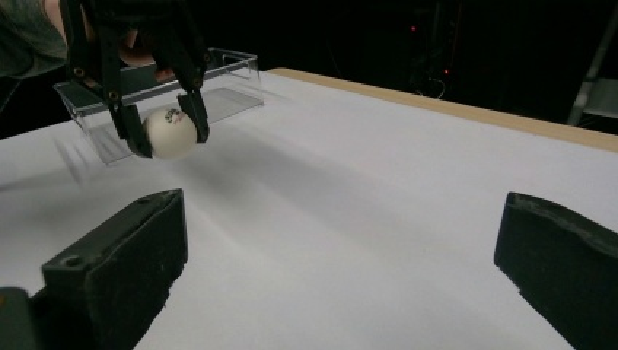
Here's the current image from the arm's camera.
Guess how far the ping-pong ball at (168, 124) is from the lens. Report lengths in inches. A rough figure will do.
About 9 in.
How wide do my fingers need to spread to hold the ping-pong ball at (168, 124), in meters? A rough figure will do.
About 0.03 m.
